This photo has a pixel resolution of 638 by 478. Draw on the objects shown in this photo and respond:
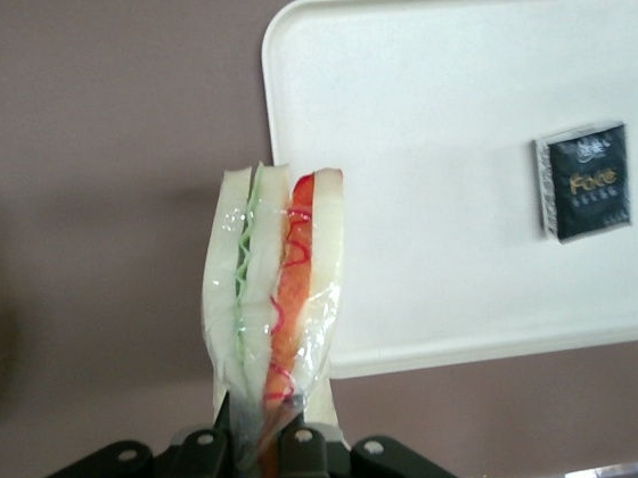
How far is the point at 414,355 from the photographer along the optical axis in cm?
35.7

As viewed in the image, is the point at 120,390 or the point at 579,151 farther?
the point at 120,390

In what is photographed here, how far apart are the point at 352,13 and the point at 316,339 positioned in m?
0.23

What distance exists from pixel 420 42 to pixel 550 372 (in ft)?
0.95

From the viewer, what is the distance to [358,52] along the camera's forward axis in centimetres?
29.2

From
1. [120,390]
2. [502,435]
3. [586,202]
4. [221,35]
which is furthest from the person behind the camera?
[502,435]

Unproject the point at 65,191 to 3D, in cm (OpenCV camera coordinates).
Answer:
(-17.3, -3.2, 30.1)

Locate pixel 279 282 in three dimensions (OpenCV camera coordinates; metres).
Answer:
(-0.012, 0.013, 0.136)

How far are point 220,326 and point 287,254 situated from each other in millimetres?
30

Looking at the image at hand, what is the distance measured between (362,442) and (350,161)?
225 mm

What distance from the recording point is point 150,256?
0.32 m

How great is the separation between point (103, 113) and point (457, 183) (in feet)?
0.81

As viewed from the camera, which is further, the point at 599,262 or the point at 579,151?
the point at 599,262

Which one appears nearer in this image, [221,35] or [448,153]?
[221,35]

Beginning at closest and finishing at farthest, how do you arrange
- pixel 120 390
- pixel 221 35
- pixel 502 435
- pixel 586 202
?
pixel 221 35, pixel 586 202, pixel 120 390, pixel 502 435

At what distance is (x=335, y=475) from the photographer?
10.5cm

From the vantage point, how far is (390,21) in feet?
0.94

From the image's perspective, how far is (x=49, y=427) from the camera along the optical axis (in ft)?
1.15

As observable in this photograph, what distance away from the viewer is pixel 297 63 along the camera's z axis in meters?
0.29

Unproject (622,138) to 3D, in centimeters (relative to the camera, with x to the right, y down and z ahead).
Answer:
(20.8, -6.9, 29.7)

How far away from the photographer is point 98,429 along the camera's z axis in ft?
1.16

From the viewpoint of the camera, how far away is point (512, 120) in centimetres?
31.2

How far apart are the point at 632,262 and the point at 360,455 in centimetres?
34.7
